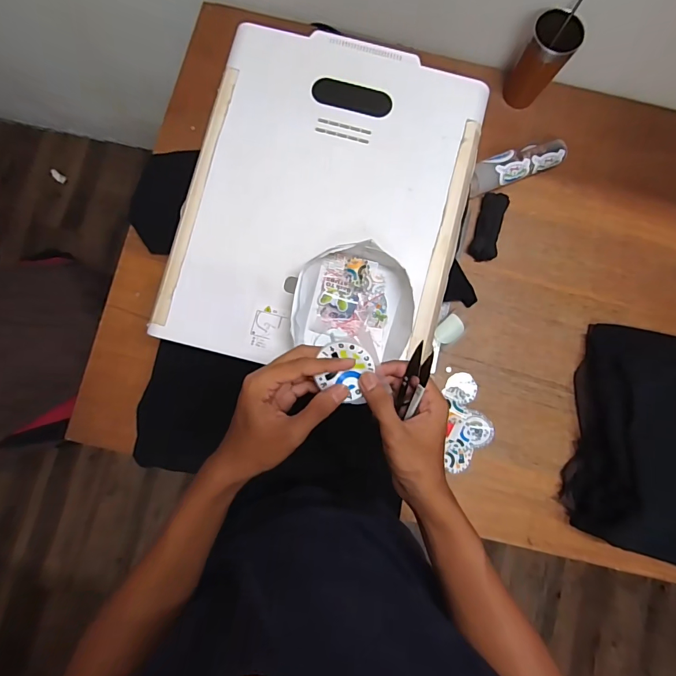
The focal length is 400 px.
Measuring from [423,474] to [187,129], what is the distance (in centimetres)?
77.1

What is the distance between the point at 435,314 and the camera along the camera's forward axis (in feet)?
1.919

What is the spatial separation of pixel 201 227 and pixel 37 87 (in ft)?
5.318

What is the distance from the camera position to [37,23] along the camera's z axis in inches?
55.75

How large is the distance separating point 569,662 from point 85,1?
2.971 m

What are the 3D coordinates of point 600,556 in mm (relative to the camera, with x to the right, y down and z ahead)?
(465, 387, 709)

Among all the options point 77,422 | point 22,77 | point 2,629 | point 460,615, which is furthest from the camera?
point 22,77

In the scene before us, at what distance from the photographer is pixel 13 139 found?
163.3cm

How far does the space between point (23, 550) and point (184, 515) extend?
1569 mm

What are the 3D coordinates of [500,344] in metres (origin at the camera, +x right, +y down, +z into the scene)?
(0.307, 0.011, 0.754)

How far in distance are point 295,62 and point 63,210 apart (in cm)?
144.9

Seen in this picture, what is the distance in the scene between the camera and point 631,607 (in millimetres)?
1480

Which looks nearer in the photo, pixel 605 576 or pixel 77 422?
pixel 77 422

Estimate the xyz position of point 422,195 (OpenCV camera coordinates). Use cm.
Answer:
(12.5, -21.3, 59.5)

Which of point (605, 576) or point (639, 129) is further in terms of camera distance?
point (605, 576)

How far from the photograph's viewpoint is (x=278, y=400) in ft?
1.302

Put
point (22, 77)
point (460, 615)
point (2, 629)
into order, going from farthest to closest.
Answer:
point (22, 77)
point (2, 629)
point (460, 615)

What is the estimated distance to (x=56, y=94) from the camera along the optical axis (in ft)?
5.223

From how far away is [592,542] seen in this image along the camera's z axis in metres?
0.710

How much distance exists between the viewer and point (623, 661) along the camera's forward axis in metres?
1.469

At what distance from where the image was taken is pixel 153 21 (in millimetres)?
1623

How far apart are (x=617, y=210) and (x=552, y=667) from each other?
0.763m

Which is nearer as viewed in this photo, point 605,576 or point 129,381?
point 129,381
